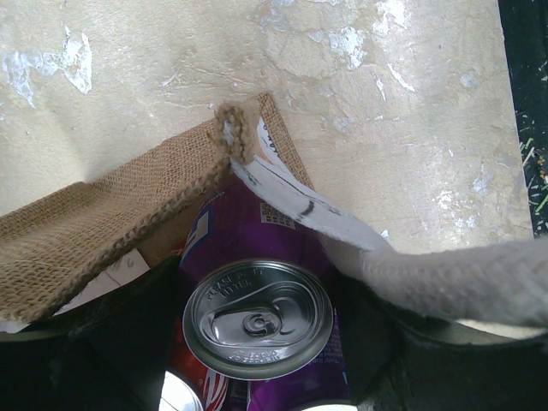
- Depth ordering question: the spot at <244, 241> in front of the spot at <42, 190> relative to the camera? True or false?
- True.
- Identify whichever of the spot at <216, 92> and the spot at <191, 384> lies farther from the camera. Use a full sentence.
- Of the two, the spot at <216, 92> and the spot at <191, 384>, the farther is the spot at <216, 92>.
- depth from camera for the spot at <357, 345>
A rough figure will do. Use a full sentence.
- The spot at <357, 345> appears at a camera distance of 11 cm.
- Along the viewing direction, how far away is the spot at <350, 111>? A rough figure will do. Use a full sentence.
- The distance between the camera and the spot at <350, 111> comes out to 21 cm.
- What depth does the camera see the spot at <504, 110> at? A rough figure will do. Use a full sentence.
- Judging by eye, the spot at <504, 110> is 21 cm from the camera.
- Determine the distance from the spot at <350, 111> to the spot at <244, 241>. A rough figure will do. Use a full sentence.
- The direct distance between the spot at <350, 111> and the spot at <244, 241> works out to 13 cm.
